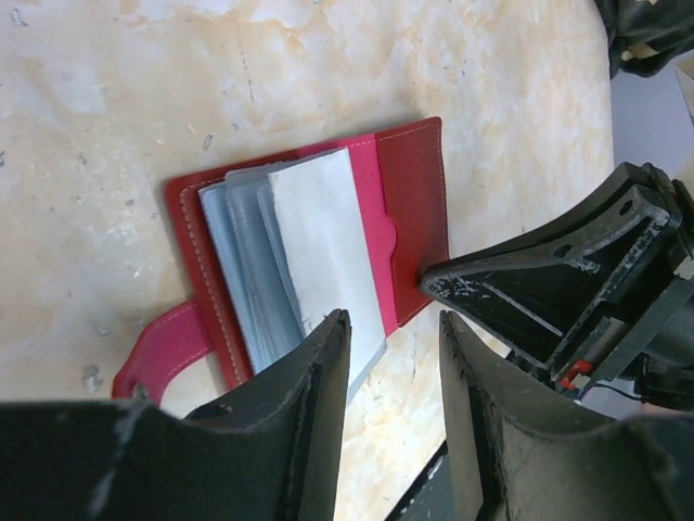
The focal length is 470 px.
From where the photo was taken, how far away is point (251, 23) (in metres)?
0.18

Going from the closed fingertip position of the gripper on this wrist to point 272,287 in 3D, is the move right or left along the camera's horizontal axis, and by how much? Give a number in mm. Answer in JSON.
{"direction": "left", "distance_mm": 43}

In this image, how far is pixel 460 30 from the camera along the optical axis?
284mm

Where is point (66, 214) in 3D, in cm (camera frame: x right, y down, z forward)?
(-8.0, -1.3, 14.2)

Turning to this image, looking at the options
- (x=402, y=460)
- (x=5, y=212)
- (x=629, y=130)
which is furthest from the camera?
(x=629, y=130)

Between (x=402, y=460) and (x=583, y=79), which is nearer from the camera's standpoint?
(x=402, y=460)

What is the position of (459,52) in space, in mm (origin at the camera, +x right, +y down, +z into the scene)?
(70, -129, 285)

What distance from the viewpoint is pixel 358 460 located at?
24.1 cm

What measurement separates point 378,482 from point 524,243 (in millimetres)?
151

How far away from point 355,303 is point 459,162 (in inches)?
5.20

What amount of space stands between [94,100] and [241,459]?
13.4cm

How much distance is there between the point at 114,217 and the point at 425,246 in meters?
0.16

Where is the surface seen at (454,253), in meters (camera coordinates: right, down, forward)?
(0.070, -0.005, 0.297)

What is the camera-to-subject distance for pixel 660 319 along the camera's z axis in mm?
185

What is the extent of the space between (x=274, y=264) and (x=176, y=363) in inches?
1.88

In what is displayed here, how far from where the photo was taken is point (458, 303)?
25.1cm

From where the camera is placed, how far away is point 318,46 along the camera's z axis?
205 millimetres

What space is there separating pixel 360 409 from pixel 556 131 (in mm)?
318

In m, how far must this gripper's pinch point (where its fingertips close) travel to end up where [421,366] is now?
0.14

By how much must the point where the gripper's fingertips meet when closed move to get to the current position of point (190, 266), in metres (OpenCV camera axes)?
(-0.069, -0.017, 0.020)

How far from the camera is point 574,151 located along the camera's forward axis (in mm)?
448

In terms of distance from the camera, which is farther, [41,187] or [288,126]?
[288,126]

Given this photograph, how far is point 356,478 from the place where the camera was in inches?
9.50

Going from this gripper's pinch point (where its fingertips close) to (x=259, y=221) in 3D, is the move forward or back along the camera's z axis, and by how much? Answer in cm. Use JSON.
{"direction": "forward", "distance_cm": 2.4}

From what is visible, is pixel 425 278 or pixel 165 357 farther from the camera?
pixel 425 278

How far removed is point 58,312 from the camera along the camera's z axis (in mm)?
142

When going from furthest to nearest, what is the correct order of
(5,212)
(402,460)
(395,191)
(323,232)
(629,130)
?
(629,130), (402,460), (395,191), (323,232), (5,212)
